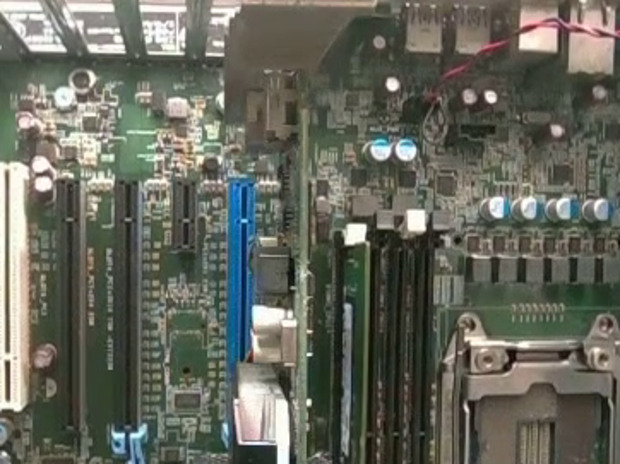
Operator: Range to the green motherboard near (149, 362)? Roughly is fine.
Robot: About 24 centimetres
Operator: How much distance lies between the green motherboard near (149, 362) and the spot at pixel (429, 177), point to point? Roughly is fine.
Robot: About 13 centimetres
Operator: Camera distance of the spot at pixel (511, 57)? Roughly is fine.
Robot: About 25 centimetres
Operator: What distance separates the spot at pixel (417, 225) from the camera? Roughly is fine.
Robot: About 24 centimetres
